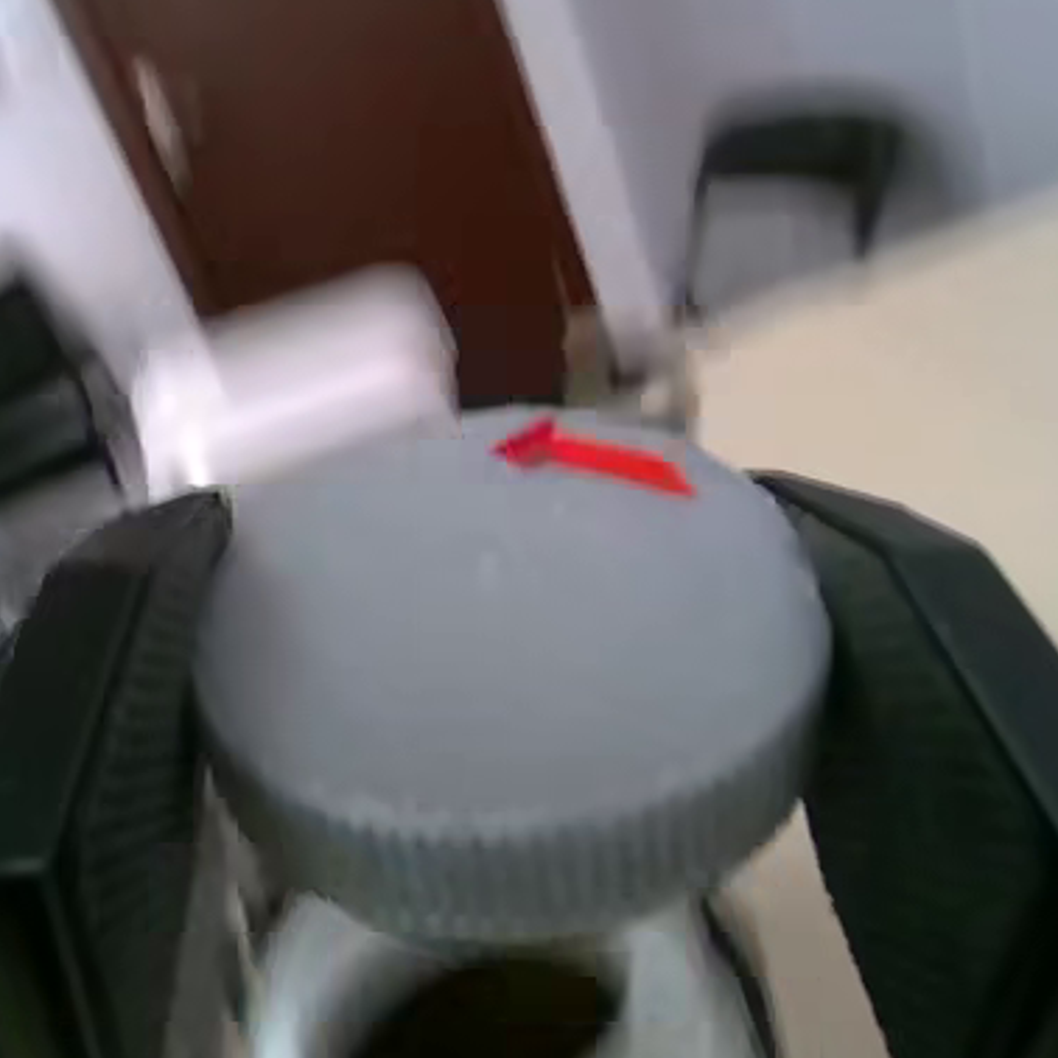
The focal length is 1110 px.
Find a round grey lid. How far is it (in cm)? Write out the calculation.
Position in the image: (508, 698)
Edge pixels: (212, 763), (816, 593)
Span in pixels = sqrt((816 - 212)^2 + (763 - 593)^2) = 627 px
Physical span ≈ 4.6 cm
Distance = focal length * physical span / span in pixels = 1110 * 4.6 / 627 = 8.1 cm
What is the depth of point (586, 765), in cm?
7.2
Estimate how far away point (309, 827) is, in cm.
7.2
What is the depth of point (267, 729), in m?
0.077
